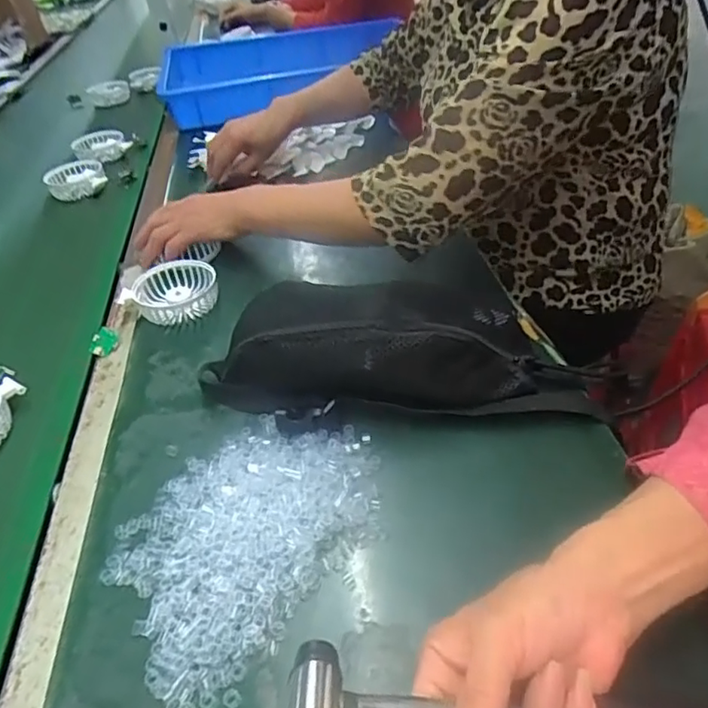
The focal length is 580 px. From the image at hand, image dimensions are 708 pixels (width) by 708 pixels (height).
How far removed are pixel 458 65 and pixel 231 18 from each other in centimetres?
135.9

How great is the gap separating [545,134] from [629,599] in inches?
16.86

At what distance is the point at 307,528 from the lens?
0.411 metres

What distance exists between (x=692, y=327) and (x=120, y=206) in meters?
0.951

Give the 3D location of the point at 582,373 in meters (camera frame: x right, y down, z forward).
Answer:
(0.196, 0.016, 0.489)

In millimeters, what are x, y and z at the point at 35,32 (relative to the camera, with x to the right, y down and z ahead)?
(-931, -946, 1708)

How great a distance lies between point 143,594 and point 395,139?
84.8 cm

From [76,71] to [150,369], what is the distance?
1.554 meters

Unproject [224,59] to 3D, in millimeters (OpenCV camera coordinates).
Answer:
(-303, -690, 1344)

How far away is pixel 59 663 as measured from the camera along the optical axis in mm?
381

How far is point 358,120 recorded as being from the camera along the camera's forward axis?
97.3 centimetres

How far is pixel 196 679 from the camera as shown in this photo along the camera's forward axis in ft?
1.166

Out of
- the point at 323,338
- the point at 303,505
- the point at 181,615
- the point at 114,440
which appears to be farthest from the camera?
the point at 114,440

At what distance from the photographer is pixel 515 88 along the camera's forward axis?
1.694ft

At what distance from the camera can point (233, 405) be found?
1.720 ft

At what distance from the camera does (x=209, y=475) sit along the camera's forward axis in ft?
1.520

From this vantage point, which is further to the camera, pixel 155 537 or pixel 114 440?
pixel 114 440

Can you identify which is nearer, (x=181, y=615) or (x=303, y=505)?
(x=181, y=615)

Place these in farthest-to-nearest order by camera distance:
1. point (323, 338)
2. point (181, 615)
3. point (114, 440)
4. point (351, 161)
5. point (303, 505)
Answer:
point (351, 161) > point (114, 440) > point (323, 338) > point (303, 505) > point (181, 615)

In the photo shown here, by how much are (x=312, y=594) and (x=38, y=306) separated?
69.1 centimetres

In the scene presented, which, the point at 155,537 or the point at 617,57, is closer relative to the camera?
the point at 155,537

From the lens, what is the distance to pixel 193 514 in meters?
0.437

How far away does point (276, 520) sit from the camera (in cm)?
41.4
